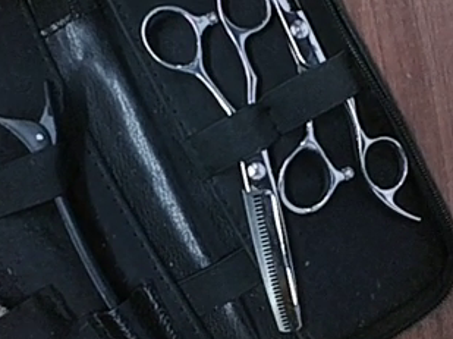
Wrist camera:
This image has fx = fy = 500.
Starting at the middle of the photo, does the path to the scissors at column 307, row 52 head away from or towards the right border? towards
Which side of the image has the scissors in it, right or left? right
